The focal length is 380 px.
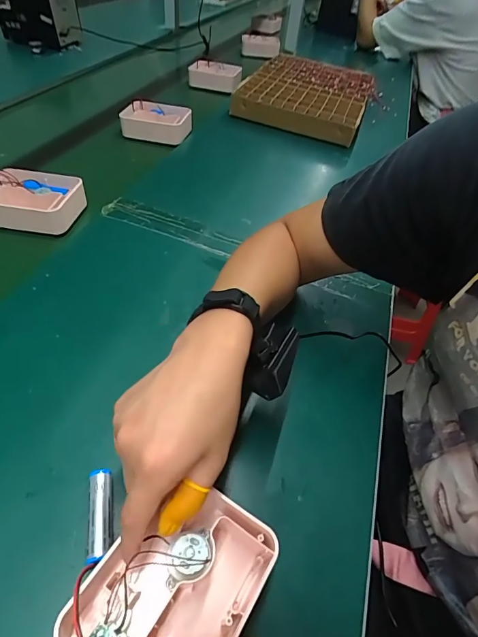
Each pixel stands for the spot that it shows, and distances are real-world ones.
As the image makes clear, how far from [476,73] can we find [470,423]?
1.40 metres

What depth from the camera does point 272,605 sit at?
0.29 meters

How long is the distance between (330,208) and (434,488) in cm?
27.8

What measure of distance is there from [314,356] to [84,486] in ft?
0.85

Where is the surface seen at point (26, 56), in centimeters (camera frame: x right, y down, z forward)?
(-58.5, -72.4, 105.0)

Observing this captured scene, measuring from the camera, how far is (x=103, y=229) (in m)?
0.54

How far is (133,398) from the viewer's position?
0.26 meters

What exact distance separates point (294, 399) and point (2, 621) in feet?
0.94

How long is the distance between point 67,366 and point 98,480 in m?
0.14

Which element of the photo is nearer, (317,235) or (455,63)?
(317,235)

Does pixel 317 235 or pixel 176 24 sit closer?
pixel 317 235

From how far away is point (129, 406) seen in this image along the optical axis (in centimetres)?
25.9

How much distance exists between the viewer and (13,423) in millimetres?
349

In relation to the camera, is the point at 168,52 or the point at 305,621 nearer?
the point at 305,621

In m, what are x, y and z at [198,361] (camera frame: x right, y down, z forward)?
(-0.029, 0.030, 0.271)

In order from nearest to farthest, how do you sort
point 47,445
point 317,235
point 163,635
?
point 163,635 < point 47,445 < point 317,235

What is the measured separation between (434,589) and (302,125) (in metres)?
0.81

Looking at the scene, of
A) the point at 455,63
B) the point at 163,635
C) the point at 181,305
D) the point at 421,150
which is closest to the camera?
the point at 163,635

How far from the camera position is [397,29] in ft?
4.13

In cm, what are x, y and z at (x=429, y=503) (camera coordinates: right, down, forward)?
(17.0, 16.5, 33.8)

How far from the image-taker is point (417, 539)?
38.4 cm

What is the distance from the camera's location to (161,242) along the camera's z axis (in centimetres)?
53.6

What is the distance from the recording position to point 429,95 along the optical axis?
1.36 metres
